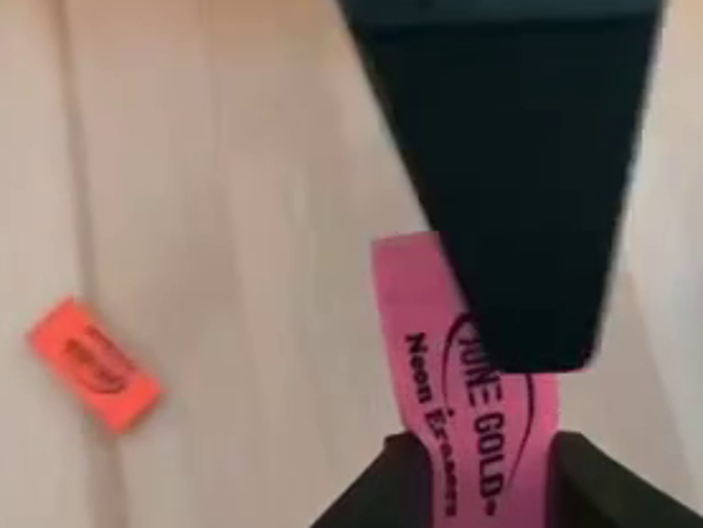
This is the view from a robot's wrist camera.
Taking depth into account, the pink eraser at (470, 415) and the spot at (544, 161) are 0.036m apart.
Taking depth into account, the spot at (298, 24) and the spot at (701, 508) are 0.232m apart.
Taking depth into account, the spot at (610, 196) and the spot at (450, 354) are 0.031m apart.
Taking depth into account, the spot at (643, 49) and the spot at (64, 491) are 0.240m apart.
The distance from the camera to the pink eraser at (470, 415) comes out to 0.098m.
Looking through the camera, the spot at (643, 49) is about 0.071m away.
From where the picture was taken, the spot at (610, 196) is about 0.076m away.
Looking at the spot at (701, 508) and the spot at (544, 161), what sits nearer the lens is the spot at (544, 161).
